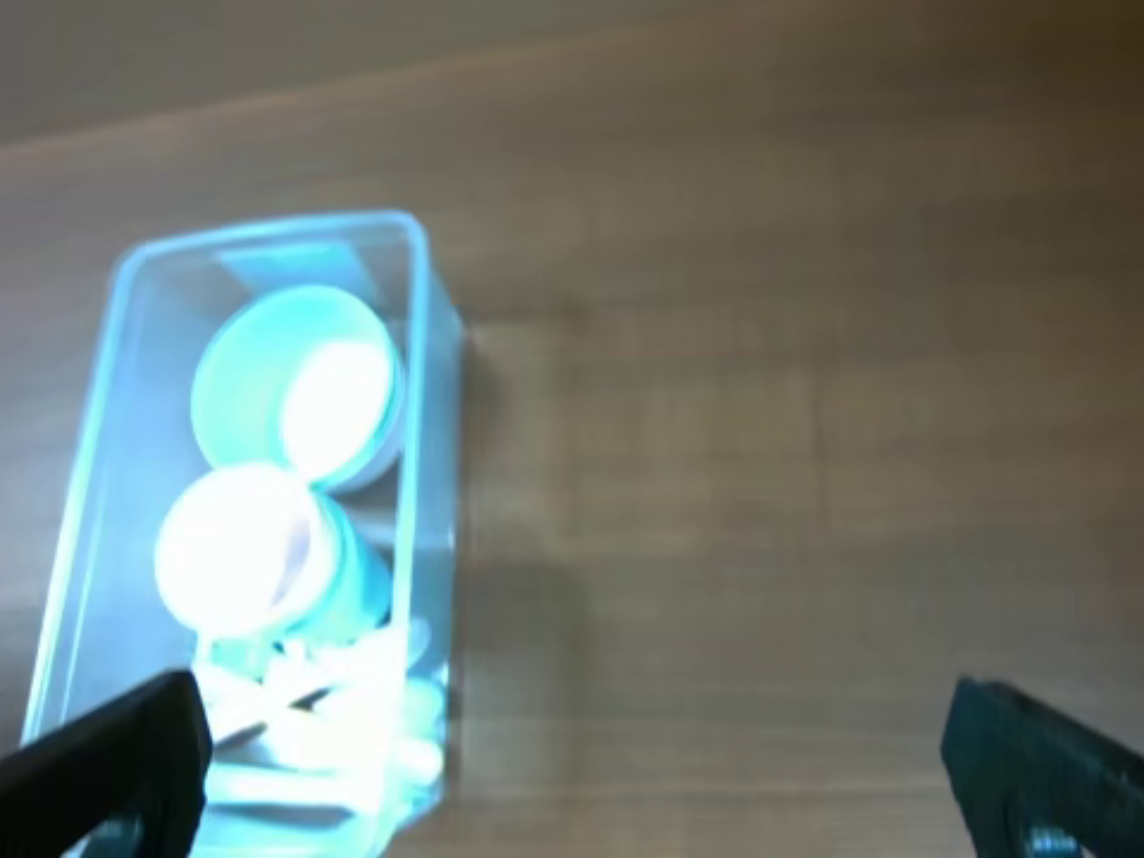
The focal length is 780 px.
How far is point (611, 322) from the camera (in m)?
0.476
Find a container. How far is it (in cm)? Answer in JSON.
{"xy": [334, 797], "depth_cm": 41.0}
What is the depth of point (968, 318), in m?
0.437
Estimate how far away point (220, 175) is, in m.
0.570
